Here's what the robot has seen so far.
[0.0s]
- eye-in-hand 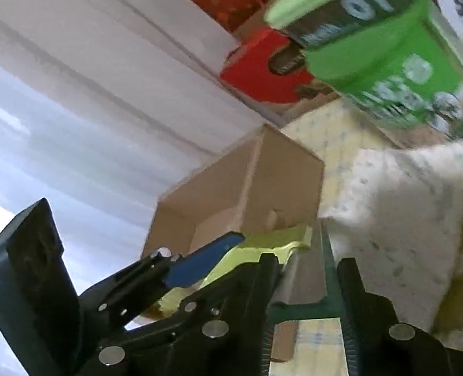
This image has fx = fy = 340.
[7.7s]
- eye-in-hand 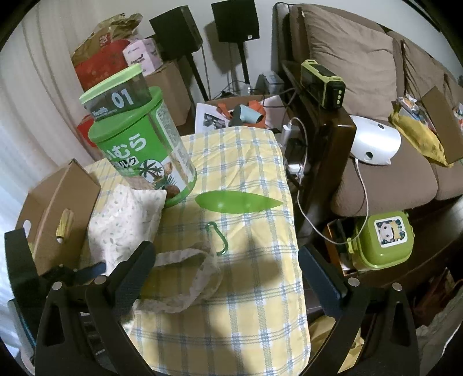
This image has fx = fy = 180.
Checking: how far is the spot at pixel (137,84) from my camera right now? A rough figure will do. Roughly 13 centimeters.
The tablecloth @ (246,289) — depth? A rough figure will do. Somewhere near 17 centimeters.
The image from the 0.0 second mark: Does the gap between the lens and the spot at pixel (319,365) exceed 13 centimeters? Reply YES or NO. YES
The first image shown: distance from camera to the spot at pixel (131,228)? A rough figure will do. 69 centimeters from the camera.
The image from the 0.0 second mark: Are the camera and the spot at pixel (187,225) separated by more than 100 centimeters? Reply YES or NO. NO
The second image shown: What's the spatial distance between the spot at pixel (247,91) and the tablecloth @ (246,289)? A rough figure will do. That's roughly 80 centimeters.
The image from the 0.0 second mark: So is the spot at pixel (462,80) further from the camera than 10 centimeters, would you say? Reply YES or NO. YES
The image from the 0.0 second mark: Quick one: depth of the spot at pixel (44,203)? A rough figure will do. Around 20 centimeters.
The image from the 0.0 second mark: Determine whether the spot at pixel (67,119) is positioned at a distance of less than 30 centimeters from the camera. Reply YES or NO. NO
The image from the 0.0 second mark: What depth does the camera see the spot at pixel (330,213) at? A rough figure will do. That's 34 centimeters.
